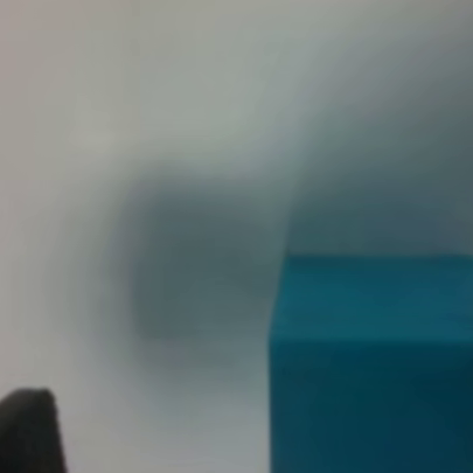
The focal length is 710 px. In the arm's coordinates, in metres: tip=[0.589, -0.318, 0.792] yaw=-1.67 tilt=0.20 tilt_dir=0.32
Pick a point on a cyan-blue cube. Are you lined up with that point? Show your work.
Cyan-blue cube: at (400, 375)
Spot straight below the gripper: (306, 413)
Offset right in the picture: about 0.014 m
Offset up in the picture: about 0.011 m
Picture right, in the arm's axes = (cos(yaw), sin(yaw)) = (cos(-1.67), sin(-1.67)) = (-0.099, -0.995)
Picture up, in the arm's axes = (-sin(yaw), cos(yaw)) = (0.995, -0.099)
Move = offset right * picture right + offset up * picture up = 0.014 * (-0.099, -0.995) + 0.011 * (0.995, -0.099) = (0.010, -0.015) m
Goal = tip + move = (0.589, -0.318) + (0.010, -0.015) = (0.599, -0.333) m
Length of the move = sqrt(0.010^2 + (-0.015)^2) = 0.018 m
Lined up (within 0.02 m)? 0.018 < 0.02, so yes
